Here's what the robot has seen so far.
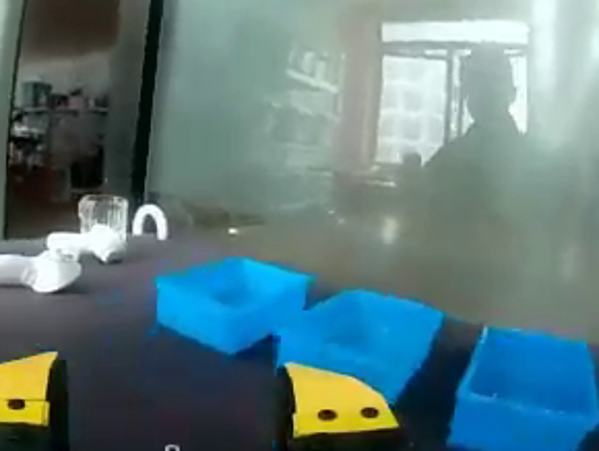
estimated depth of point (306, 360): 37.1cm
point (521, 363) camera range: 39.7cm
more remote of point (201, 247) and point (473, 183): Point (201, 247)
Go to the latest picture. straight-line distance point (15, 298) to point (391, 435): 48.4cm
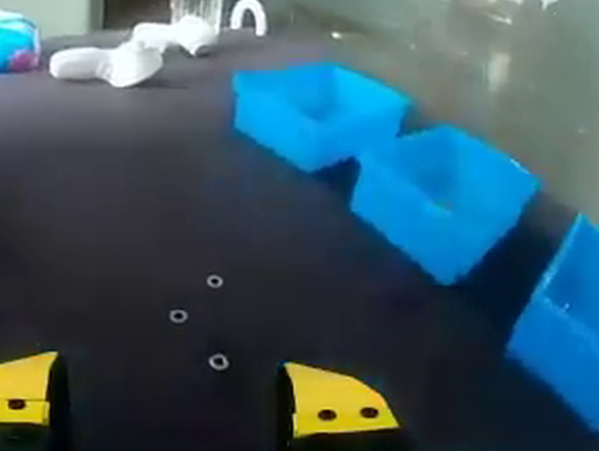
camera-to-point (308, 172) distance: 39.8cm
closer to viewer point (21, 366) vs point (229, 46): Point (21, 366)
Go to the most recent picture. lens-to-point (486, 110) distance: 56.0cm
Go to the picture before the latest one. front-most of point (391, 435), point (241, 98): Point (391, 435)
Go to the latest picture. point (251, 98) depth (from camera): 40.1cm
